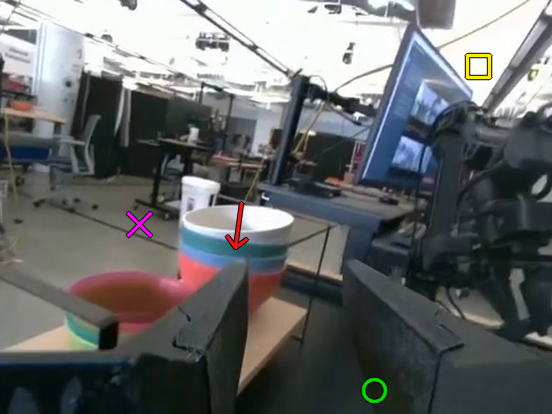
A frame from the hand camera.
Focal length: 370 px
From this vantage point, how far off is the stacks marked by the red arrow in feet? It's about 1.4 ft away.
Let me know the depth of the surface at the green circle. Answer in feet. It's about 0.3 ft away.
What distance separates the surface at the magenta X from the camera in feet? Its depth is about 12.3 ft.
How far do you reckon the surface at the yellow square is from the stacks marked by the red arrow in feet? They're about 12.5 ft apart.
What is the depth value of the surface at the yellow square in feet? About 11.4 ft.
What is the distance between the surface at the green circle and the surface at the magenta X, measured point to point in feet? 12.9 ft
